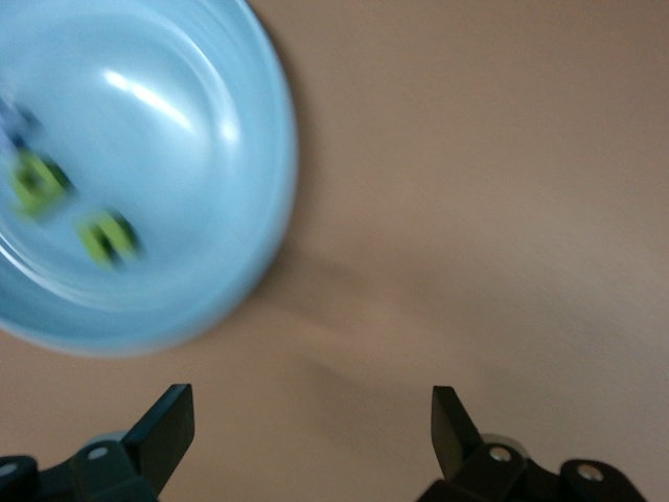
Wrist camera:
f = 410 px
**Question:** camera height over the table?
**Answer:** approximately 20.9 centimeters

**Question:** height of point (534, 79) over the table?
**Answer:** approximately 0.0 centimeters

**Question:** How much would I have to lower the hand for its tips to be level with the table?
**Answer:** approximately 5.8 centimeters

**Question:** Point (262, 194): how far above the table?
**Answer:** approximately 1.5 centimeters

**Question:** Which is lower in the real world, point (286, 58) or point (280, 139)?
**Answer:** point (286, 58)

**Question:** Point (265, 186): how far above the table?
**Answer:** approximately 1.6 centimeters

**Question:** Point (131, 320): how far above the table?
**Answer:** approximately 1.7 centimeters

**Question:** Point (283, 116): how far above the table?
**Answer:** approximately 2.3 centimeters

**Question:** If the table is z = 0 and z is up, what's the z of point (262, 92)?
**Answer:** approximately 1.7 centimeters

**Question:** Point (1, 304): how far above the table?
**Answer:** approximately 2.1 centimeters

